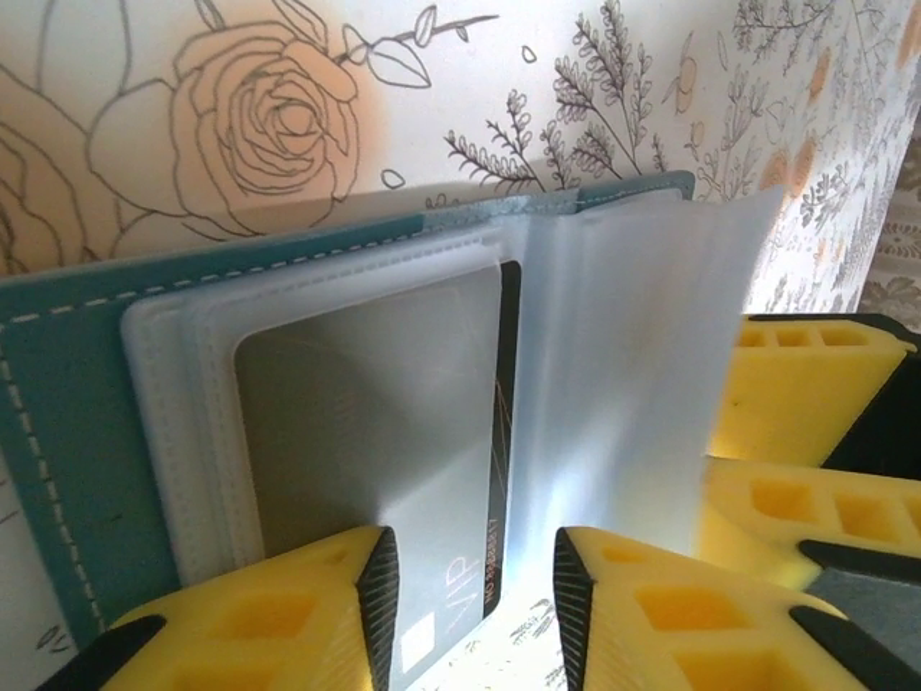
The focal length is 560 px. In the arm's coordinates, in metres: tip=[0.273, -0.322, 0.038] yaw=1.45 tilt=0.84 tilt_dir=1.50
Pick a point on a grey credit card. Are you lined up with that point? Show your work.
Grey credit card: pixel (382, 418)
Where the gripper would land if lowered vertically: (427, 519)
Offset right in the picture ≈ -0.007 m
Offset up in the picture ≈ 0.023 m
Picture right, in the arm's axes = (cos(yaw), sin(yaw)) = (cos(1.45), sin(1.45)) = (0.121, 0.993)
Picture up, in the arm's axes = (-sin(yaw), cos(yaw)) = (-0.993, 0.121)
Move = offset right × picture right + offset up × picture up = -0.007 × (0.121, 0.993) + 0.023 × (-0.993, 0.121) = (-0.024, -0.004) m
Target = tip + move = (0.273, -0.322) + (-0.024, -0.004) = (0.249, -0.326) m
Length of the move = √((-0.024)² + (-0.004)²) = 0.024 m
Lined up (within 0.02 m)? 0.024 ≥ 0.02, so no
